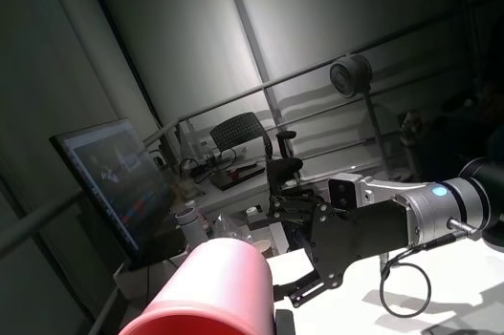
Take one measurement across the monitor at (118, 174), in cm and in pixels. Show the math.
Actual size ≈ 46.8 cm
Edge pixels: (88, 128), (172, 254)
Apparent size = sqrt((172 - 88)^2 + (254 - 128)^2) = 151 px
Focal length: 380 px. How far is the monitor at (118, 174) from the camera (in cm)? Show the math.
Distance from the camera = focal length * actual size / apparent size = 380 * 46.8 / 151 = 117.8 cm
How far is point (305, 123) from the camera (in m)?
3.23
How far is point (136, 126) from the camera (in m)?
2.77
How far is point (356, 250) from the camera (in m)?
0.36
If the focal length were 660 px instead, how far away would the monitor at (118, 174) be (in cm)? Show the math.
Distance from the camera = focal length * actual size / apparent size = 660 * 46.8 / 151 = 204.6 cm
